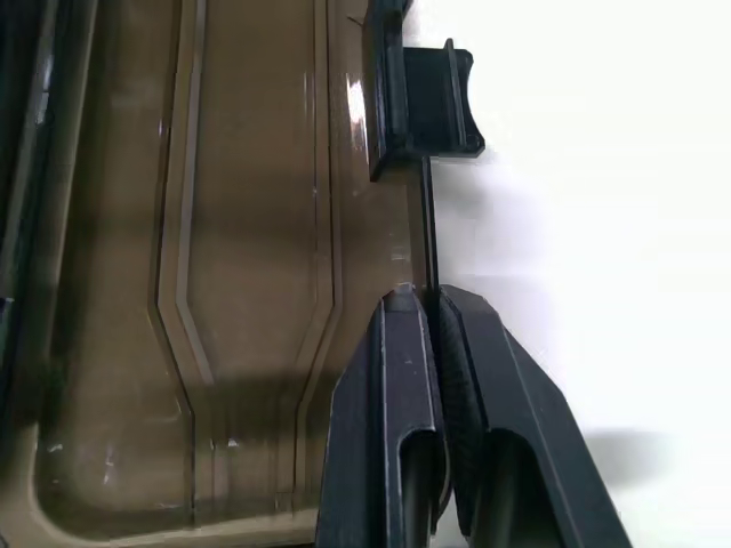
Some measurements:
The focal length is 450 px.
Q: Quick check: how far is the point at column 96, row 224 from the point at column 533, row 223? Measure in millimetres. No need to be exact. Digits only.
A: 118
Q: Would you say the point at column 533, row 223 or the point at column 101, row 163 is farther from the camera?
A: point at column 533, row 223
Q: Less than 240 millimeters between the lens and the point at column 129, row 271?
A: Yes
Q: Depth to the point at column 178, row 187, please. Measure in millimetres. No need to be exact. Digits only.
A: 106
Q: what is distance of the point at column 96, row 224 to the camera
Measure in millimetres. No need to be exact. Digits only.
A: 99
